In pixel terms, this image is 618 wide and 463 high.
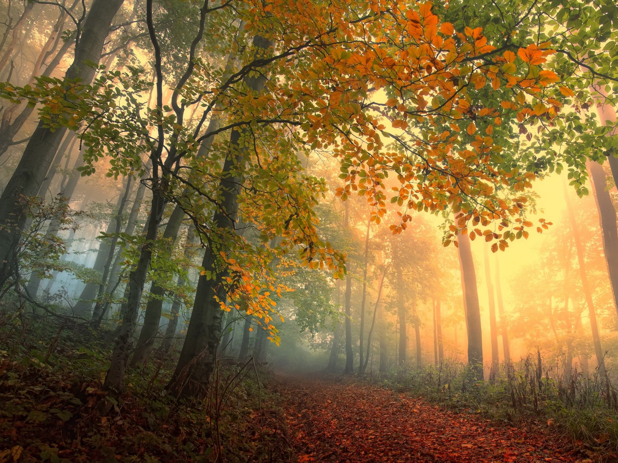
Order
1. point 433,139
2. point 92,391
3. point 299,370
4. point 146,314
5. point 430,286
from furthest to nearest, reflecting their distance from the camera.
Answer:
point 299,370 > point 430,286 > point 146,314 > point 92,391 > point 433,139

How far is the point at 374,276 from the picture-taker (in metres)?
19.0

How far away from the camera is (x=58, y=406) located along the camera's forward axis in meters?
3.29

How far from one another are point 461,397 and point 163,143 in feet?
26.9

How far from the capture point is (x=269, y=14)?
420 centimetres

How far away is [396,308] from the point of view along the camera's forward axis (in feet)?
76.1

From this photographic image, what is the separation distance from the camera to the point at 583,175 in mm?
3807

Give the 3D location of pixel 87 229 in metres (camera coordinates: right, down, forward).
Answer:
(-35.33, -0.29, 54.26)

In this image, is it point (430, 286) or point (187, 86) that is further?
point (430, 286)

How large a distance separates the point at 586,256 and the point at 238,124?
80.9ft

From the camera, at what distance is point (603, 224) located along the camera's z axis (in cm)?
885

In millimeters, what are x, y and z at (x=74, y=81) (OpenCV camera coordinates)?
(-2255, -1461, 3288)

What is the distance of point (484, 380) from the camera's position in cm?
909

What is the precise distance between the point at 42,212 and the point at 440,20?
23.7 feet

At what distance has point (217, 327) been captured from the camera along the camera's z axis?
486 cm

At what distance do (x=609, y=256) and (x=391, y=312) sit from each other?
48.1 ft

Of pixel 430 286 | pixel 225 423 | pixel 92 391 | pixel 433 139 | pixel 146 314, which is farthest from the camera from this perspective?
pixel 430 286

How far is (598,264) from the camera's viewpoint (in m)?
18.3

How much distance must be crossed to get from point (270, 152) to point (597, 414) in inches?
261

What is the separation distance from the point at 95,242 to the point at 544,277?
67.7 m

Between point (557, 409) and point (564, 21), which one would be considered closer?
point (564, 21)

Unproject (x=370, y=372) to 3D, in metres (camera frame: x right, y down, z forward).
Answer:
(3.37, 7.49, 16.03)
